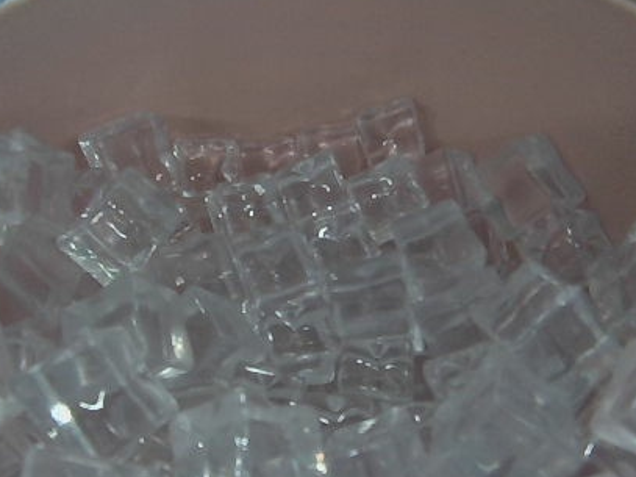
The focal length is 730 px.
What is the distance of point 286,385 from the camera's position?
0.181 m

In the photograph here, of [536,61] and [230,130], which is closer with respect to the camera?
[536,61]

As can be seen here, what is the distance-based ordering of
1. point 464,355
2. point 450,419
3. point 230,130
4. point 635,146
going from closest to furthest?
point 450,419
point 464,355
point 635,146
point 230,130

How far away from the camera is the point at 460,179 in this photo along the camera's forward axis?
8.62 inches

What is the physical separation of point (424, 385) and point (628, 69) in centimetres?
9.5

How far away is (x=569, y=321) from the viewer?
162mm

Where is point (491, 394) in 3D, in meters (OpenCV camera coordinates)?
(0.035, 0.032, 0.148)

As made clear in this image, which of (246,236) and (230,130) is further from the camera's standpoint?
(230,130)

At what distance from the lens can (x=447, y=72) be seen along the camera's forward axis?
223 millimetres

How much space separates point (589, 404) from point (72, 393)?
104 mm

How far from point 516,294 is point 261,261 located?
0.067 meters

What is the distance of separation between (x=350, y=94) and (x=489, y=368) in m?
0.110

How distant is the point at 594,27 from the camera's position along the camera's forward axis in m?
0.196

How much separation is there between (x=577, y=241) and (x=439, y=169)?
0.045 meters

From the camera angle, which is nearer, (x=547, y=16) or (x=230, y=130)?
(x=547, y=16)

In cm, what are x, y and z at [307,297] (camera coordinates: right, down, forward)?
(-0.3, 1.6, 19.3)

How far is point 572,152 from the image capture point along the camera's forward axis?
0.210 meters

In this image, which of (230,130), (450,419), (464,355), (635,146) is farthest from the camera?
(230,130)

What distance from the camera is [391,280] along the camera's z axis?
195 mm

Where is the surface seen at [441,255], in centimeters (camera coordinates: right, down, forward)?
(3.3, 0.5, 19.9)

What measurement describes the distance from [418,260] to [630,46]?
0.075 m

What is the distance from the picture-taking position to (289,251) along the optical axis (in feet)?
0.655

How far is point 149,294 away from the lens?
0.544ft
